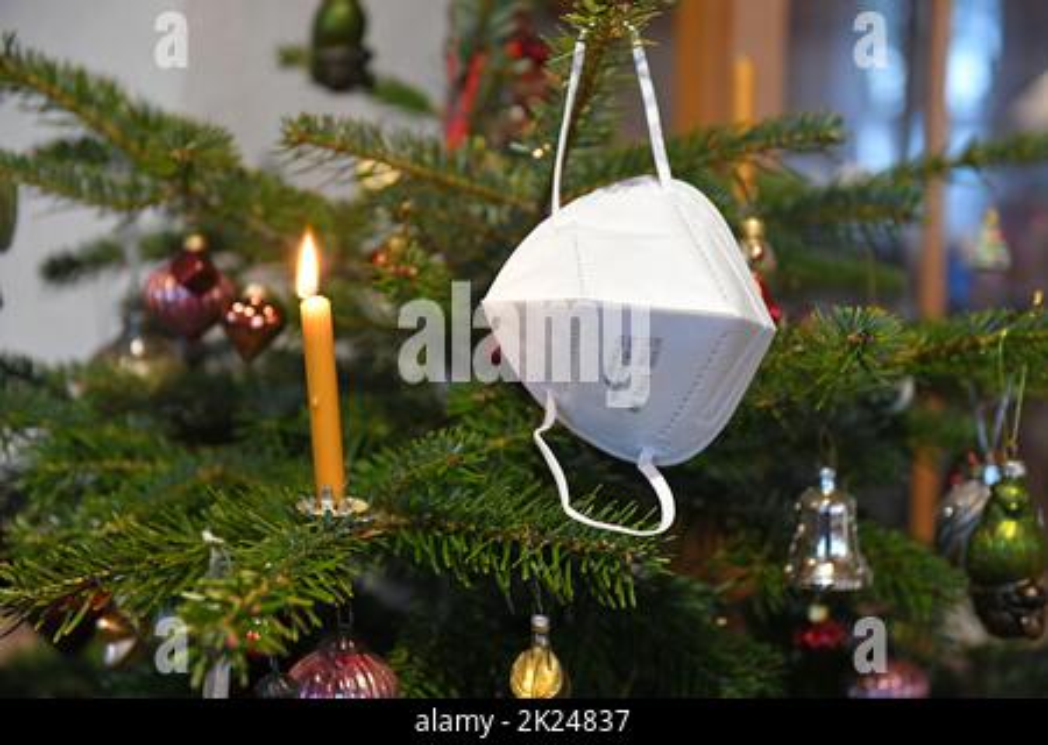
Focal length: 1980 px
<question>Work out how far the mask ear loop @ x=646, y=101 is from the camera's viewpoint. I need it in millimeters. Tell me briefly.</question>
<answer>Along the camera's viewing axis, the mask ear loop @ x=646, y=101 is 1009 millimeters out.</answer>
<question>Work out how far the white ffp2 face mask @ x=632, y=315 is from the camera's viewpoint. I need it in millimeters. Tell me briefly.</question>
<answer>Along the camera's viewing axis, the white ffp2 face mask @ x=632, y=315 is 960 millimeters out.</answer>
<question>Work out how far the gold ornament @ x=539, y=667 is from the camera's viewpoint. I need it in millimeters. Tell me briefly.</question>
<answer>Along the camera's viewing axis, the gold ornament @ x=539, y=667 is 1036 millimeters out.</answer>
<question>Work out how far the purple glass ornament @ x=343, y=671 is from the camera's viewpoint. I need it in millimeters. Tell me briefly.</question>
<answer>Along the camera's viewing axis, the purple glass ornament @ x=343, y=671 is 1015 millimeters out.</answer>
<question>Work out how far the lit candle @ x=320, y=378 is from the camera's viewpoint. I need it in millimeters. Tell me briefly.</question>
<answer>Along the camera's viewing axis, the lit candle @ x=320, y=378 is 987 millimeters out.</answer>
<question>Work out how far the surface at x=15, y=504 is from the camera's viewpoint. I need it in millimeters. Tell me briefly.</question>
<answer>Along the camera's viewing axis, the surface at x=15, y=504 is 1242 millimeters out.</answer>
